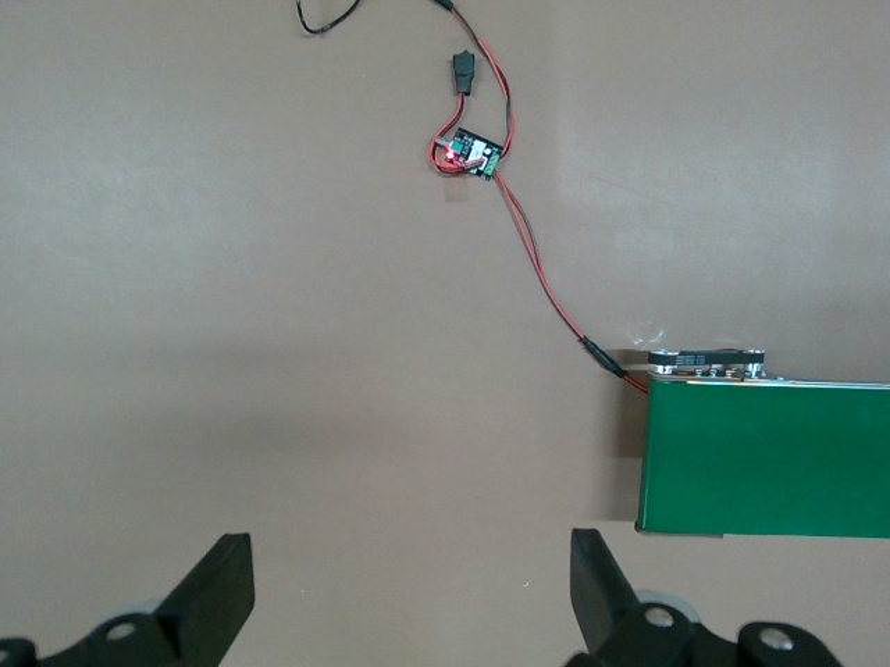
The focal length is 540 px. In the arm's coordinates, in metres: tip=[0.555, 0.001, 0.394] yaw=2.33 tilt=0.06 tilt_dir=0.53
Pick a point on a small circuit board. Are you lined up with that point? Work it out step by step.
Small circuit board: pixel (470, 149)
Going straight down, the gripper lands at: (444, 343)
Gap right in the image ≈ 0.030 m
Gap up in the image ≈ 0.192 m
Image right, in the arm's axes = (cos(yaw), sin(yaw)) = (cos(2.33), sin(2.33)) = (-0.688, 0.725)
Image up, in the arm's axes = (-sin(yaw), cos(yaw)) = (-0.725, -0.688)
Move = gap right * image right + gap up * image up = 0.030 * (-0.688, 0.725) + 0.192 * (-0.725, -0.688) = (-0.160, -0.110) m
New position = tip + move = (0.555, 0.001) + (-0.160, -0.110) = (0.395, -0.109) m
Length of the move = sqrt((-0.160)^2 + (-0.110)^2) = 0.194 m
Lined up (within 0.02 m)? 0.194 >= 0.02, so no
